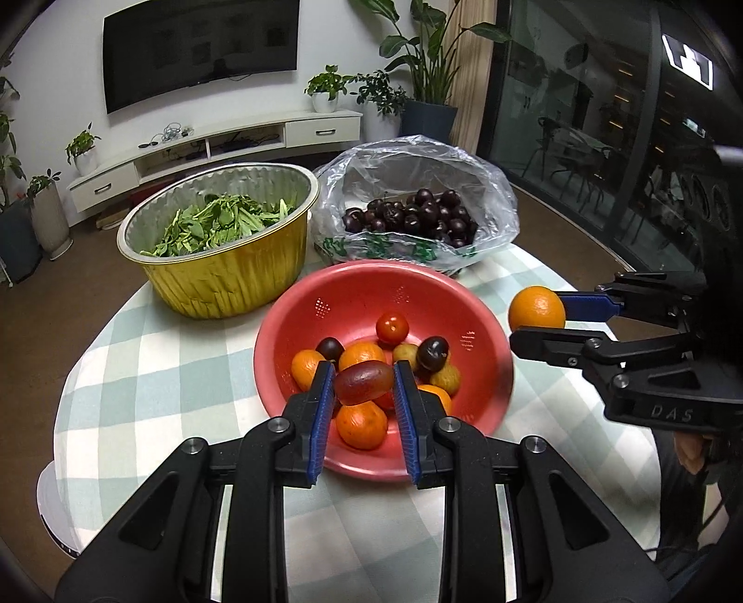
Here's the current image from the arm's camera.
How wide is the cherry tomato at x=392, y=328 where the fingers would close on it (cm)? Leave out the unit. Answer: 3.0
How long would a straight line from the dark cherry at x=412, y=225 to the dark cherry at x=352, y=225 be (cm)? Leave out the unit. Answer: 8.3
